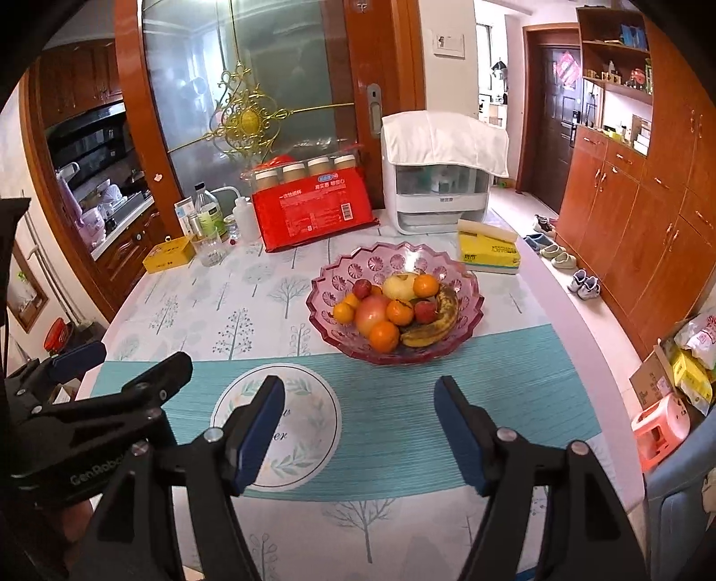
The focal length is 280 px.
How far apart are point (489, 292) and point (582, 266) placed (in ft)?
6.006

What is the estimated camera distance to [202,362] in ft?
1.432

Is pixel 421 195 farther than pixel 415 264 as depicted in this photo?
Yes

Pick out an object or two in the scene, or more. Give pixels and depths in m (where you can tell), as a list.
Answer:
- pink glass fruit bowl (465, 286)
- yellow apple (399, 286): 0.445 m
- dark-spotted banana (436, 323): 0.380 m
- red apple (371, 313): 0.407 m

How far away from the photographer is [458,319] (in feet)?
1.319

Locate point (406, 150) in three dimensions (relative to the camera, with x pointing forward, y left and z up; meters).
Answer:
(0.489, -0.097, 0.323)

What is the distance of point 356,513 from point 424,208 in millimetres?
600

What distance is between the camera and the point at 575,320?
420mm

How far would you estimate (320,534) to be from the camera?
0.788ft

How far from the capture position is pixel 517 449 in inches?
2.63

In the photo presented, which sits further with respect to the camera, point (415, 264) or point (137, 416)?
point (415, 264)

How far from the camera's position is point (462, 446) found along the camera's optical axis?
3.17 inches

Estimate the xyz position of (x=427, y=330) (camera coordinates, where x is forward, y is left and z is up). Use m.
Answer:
(0.375, -0.096, -0.032)

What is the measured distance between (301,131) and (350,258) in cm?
45.9

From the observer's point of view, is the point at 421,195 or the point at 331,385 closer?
the point at 331,385

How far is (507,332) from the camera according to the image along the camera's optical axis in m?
0.426

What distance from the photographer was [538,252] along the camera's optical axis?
1778 millimetres

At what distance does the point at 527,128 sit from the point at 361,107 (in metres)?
2.828
